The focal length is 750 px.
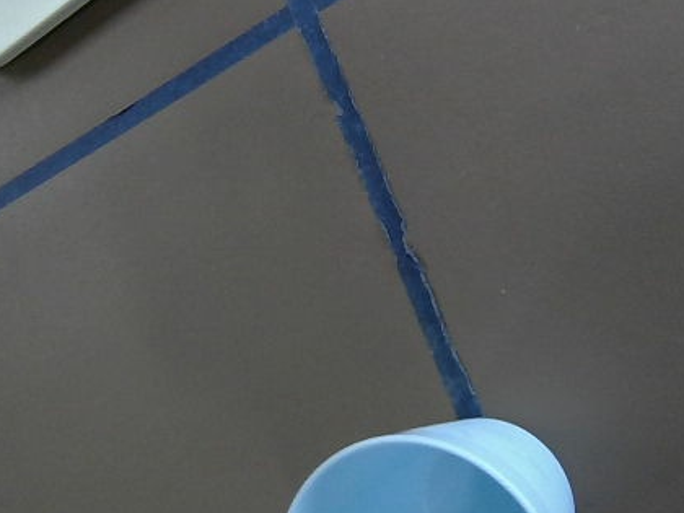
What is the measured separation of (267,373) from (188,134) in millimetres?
106

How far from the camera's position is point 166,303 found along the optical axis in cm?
32.4

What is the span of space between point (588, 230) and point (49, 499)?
0.262m

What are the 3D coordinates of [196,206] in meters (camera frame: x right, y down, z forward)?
(-0.061, -0.021, 0.318)

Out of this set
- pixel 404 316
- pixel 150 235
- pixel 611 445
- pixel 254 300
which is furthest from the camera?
pixel 150 235

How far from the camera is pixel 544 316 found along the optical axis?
0.846ft

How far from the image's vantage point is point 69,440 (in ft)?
1.126

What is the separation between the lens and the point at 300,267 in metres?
0.298

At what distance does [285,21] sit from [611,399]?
19.0 cm

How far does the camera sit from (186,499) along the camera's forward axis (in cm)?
31.7

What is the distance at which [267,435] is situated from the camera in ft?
0.991

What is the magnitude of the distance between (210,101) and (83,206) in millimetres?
78

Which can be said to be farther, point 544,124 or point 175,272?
point 175,272

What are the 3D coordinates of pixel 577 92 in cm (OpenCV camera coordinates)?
(8.1, -5.7, 25.4)

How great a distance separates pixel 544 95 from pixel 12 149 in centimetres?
24.9

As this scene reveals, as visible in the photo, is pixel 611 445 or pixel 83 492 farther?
pixel 83 492

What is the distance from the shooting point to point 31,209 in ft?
1.168

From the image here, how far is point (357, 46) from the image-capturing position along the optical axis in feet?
0.948

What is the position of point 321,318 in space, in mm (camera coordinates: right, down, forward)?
(-8, 24, 293)

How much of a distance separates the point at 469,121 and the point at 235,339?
0.420 feet

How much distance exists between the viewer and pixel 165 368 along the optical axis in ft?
1.060

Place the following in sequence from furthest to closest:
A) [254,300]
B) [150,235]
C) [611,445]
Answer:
[150,235] > [254,300] > [611,445]

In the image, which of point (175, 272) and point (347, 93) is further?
point (175, 272)
